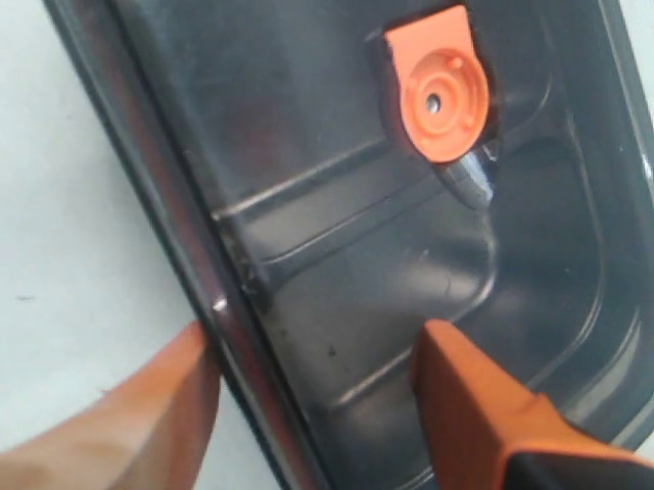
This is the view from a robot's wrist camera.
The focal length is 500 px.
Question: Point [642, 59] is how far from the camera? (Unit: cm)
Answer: ~27.3 centimetres

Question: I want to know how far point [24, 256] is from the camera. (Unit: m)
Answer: ~0.152 metres

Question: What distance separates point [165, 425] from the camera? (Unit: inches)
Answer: ~3.1 inches

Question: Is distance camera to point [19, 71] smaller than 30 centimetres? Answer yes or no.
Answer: yes

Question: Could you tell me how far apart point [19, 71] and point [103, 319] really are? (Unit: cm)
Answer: ~7.9 centimetres

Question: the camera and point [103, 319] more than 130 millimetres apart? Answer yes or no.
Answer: yes

